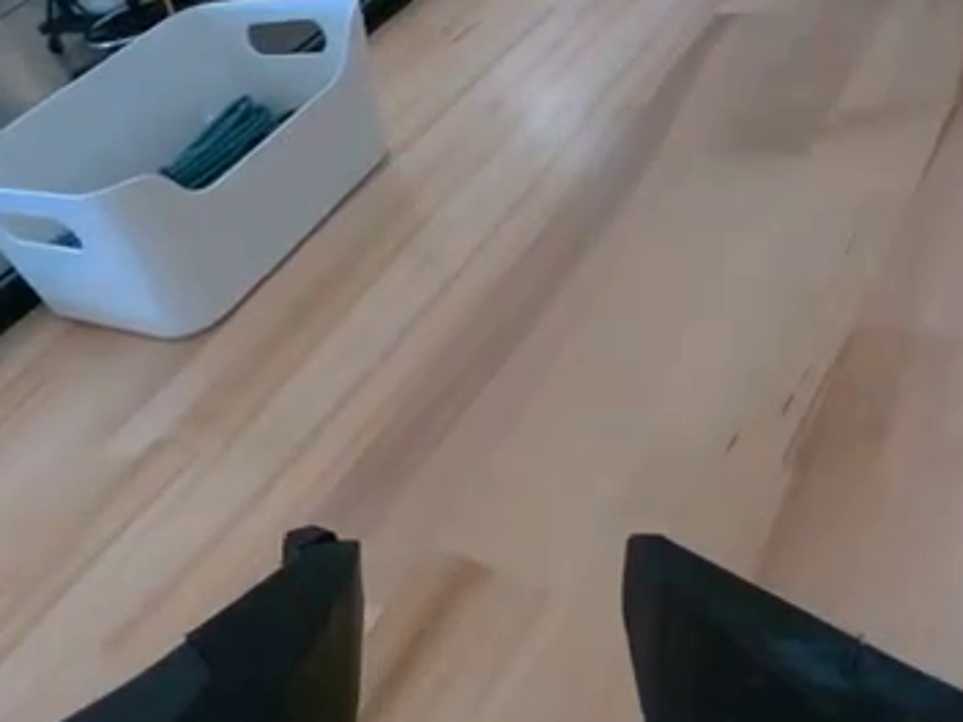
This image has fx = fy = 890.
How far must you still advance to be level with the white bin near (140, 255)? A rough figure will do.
approximately 29 centimetres
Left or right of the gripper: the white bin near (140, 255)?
left
